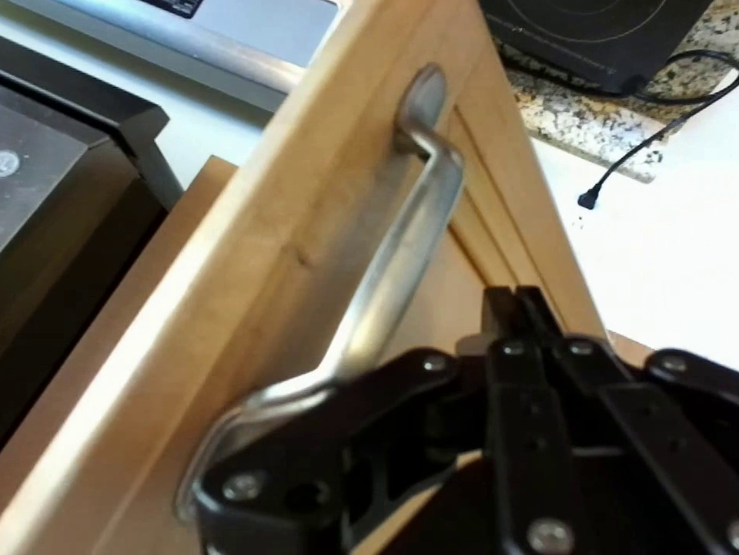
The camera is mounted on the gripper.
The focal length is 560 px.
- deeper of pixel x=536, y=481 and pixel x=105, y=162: pixel x=105, y=162
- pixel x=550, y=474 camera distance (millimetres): 78
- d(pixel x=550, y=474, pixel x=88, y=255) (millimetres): 378
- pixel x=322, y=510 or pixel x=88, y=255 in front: pixel x=322, y=510
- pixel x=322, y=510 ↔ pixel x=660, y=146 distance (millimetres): 887
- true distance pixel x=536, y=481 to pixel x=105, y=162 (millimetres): 362
